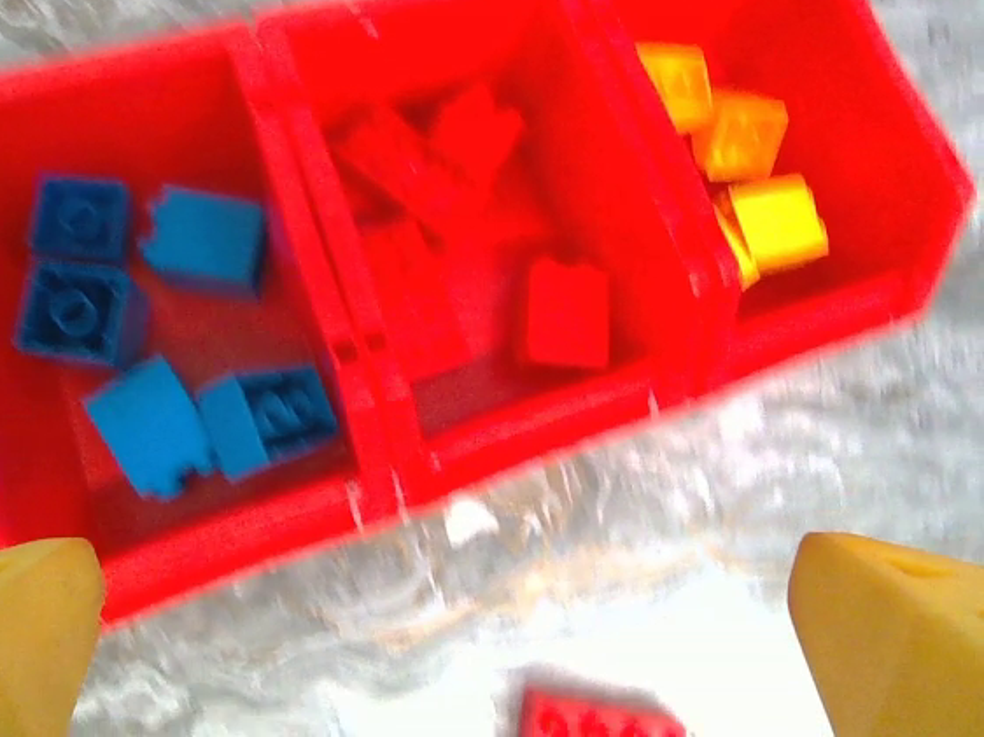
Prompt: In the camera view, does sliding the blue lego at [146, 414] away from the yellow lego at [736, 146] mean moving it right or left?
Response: Left.

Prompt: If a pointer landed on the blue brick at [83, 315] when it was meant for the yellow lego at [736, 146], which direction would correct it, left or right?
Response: Right.

